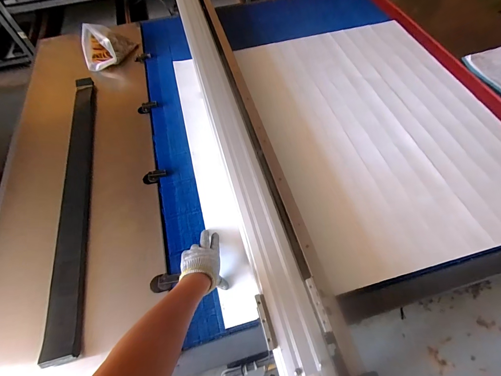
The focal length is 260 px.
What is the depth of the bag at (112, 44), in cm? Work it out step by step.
Opposite edges: (81, 44), (138, 44)
Real size ≈ 22.7 cm
Size in the image = 138 - 81 = 57 px
Depth = focal length × real size / size in the image = 260 × 22.7 / 57 = 103.5 cm
